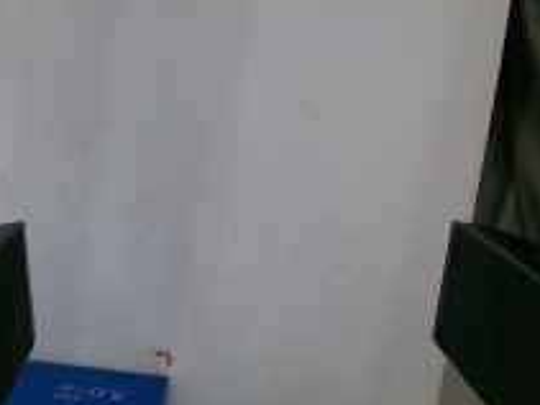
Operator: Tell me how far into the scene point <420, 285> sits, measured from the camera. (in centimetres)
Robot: 29.5 cm
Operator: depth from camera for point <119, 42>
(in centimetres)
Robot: 26.1 cm
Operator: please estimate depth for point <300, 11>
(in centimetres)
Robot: 27.1 cm
